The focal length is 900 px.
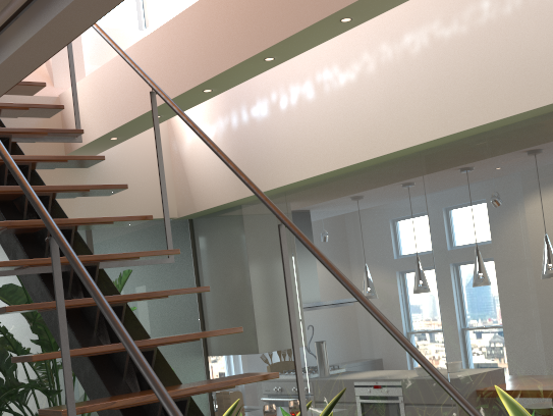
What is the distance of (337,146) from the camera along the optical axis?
15.9 ft

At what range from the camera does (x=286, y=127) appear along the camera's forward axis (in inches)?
206

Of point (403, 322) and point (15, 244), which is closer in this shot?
point (15, 244)

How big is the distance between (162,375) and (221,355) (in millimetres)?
3120

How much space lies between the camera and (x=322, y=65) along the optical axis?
4.95m

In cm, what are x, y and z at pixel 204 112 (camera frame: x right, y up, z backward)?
(-47, 62, -599)

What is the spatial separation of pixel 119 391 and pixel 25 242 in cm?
91

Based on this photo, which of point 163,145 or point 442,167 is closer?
point 442,167

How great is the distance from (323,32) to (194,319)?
9.98 feet

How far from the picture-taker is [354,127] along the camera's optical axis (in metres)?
4.74

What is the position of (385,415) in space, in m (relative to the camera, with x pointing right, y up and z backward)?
(0.59, -1.12, -4.83)

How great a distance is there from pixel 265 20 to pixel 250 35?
5.2 inches

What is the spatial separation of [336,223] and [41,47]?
304 centimetres

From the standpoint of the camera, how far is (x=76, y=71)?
6148 millimetres

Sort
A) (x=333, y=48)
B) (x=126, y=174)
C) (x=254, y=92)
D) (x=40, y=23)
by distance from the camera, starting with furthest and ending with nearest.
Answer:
1. (x=126, y=174)
2. (x=254, y=92)
3. (x=333, y=48)
4. (x=40, y=23)

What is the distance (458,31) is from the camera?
13.5 feet

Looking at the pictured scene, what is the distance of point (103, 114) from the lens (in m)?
5.45

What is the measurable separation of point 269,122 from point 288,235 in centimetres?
69

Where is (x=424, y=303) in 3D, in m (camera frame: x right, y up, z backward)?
(0.75, -0.49, -4.56)

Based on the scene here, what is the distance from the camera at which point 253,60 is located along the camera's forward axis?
13.8ft

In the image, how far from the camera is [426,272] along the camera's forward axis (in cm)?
454

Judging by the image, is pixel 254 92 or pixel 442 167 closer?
pixel 442 167

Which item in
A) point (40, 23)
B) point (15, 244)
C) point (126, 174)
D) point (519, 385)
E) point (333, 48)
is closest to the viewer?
point (40, 23)
